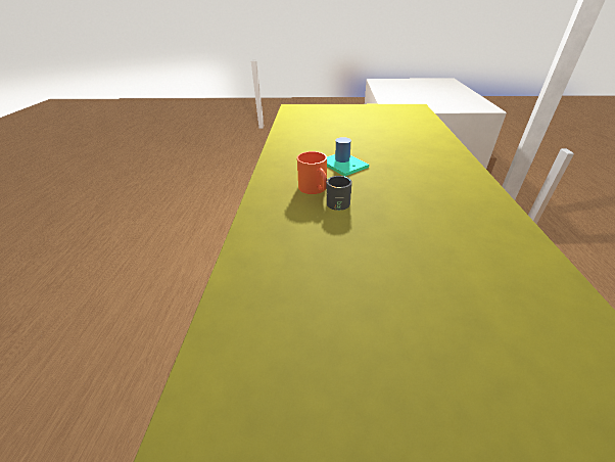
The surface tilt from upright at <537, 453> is 90°.
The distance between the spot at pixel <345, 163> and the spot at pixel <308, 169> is 7.2 inches.
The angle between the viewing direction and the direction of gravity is 52°.
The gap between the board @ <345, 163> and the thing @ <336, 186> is 4.1 inches.
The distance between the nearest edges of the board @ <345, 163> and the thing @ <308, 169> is 2.4 inches.
